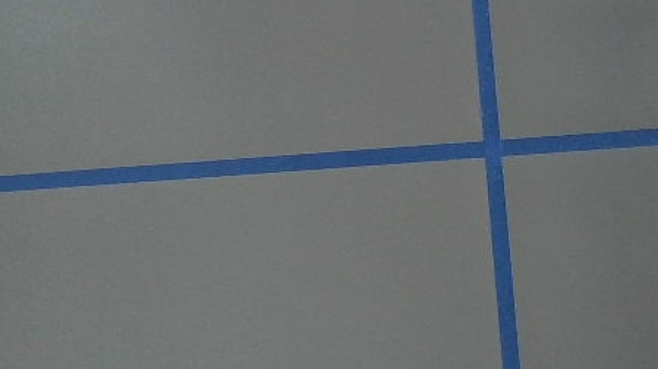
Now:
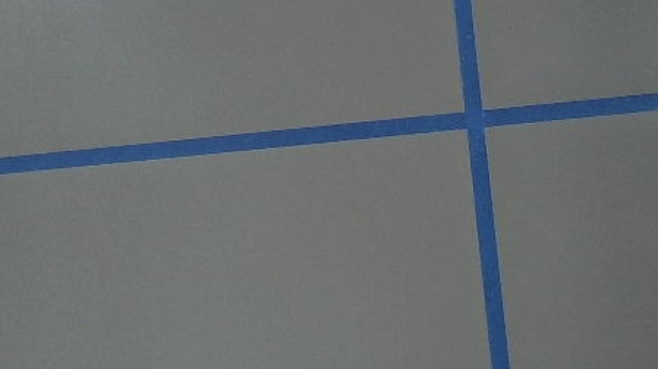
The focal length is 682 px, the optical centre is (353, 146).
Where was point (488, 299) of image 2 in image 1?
[502, 323]
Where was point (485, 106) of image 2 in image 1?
[503, 136]
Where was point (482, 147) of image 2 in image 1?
[499, 175]
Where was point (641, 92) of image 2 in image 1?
[654, 127]
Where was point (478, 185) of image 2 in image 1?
[495, 212]
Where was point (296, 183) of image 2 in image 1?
[318, 206]
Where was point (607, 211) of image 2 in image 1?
[619, 241]
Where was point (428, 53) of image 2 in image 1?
[449, 83]
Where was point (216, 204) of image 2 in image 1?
[240, 224]
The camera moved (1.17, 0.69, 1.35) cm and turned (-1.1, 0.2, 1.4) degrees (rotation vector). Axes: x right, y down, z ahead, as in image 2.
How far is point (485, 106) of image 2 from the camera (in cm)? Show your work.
In image 1: (503, 136)
Lens distortion: small
Corrected for the turn = (503, 136) rotated by (1.1, -0.2, -1.4) degrees = (500, 119)
Shift in x = 500 - 485 = 15 px
Pixels from centre = 500 - 353 = 147 px
Depth = (focal length · move right - pixels from centre · move ahead) / shift = (682 · 1.17 - 147 · 1.35) / 15 = (797.94 - 198.45) / 15 = 599.49 / 15 = 40.0 cm
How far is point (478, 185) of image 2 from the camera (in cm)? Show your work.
In image 1: (495, 212)
Lens distortion: small
Corrected for the turn = (495, 212) rotated by (1.1, -0.2, -1.4) degrees = (494, 195)
Shift in x = 494 - 478 = 16 px
Pixels from centre = 494 - 353 = 141 px
Depth = (focal length · move right - pixels from centre · move ahead) / shift = (682 · 1.17 - 141 · 1.35) / 16 = (797.94 - 190.35) / 16 = 607.59 / 16 = 38.0 cm
